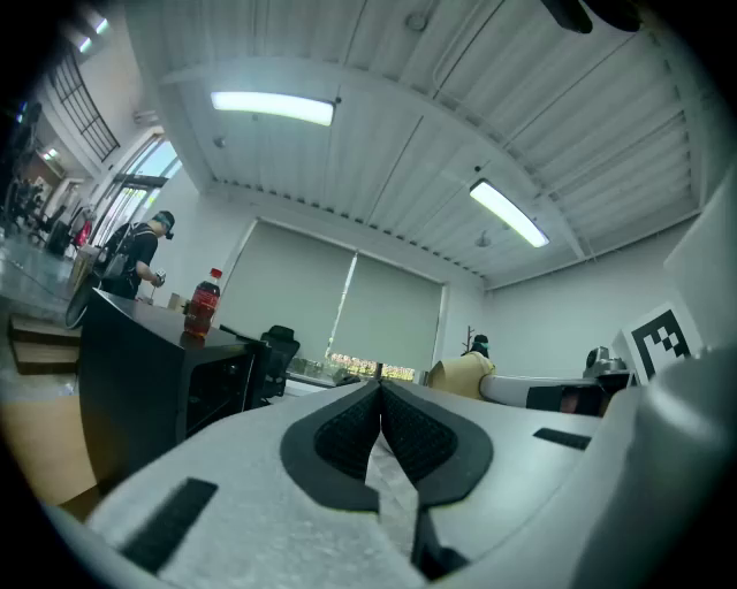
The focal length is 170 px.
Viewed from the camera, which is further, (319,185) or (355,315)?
(355,315)

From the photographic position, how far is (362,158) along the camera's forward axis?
64.80 inches

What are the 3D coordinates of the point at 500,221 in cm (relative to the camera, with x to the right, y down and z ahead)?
(171.6, -97.7, 194.1)

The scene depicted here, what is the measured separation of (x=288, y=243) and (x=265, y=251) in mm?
395

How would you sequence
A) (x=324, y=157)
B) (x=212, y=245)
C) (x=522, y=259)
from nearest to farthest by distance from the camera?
1. (x=324, y=157)
2. (x=212, y=245)
3. (x=522, y=259)

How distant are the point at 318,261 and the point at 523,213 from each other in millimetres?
2766

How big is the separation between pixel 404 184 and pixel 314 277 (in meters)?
1.852

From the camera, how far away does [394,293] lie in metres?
3.011

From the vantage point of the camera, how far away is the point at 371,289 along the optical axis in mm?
2907

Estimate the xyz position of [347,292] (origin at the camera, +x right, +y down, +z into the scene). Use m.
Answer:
(-0.411, -0.016, 2.772)

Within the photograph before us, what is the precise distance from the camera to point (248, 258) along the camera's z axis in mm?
2394

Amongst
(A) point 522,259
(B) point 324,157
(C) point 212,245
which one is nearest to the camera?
(B) point 324,157

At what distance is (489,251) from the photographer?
258.9 cm

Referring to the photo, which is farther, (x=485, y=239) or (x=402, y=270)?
(x=402, y=270)

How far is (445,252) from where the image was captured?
299.8 cm

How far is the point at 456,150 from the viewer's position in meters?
1.296

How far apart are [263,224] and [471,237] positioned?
340.9 centimetres

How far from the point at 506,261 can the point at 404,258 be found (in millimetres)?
1881

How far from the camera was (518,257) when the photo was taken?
246.0cm

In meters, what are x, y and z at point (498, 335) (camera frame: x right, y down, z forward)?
(2.494, 0.831, 2.991)

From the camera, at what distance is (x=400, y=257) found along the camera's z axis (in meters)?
2.988

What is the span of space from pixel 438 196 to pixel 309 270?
213.4 cm

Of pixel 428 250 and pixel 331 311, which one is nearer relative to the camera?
pixel 331 311
